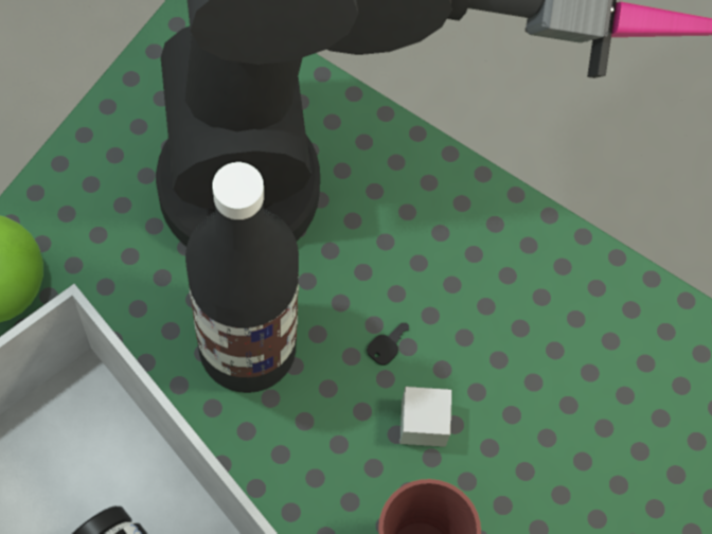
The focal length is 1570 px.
How far away from the viewer does the spot at x=328, y=314 sit? Use millimeters. Format: JSON
=> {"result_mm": 1230}
What's the camera depth reading for the key at x=386, y=345? Use millimeters. Format: JSON
=> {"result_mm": 1219}
dist the key at x=386, y=345 to the bottle at x=244, y=285? Use millimeters. Format: JSON
=> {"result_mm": 231}
Camera distance of the spot at x=246, y=99? Use millimeters. Format: JSON
=> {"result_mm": 1039}
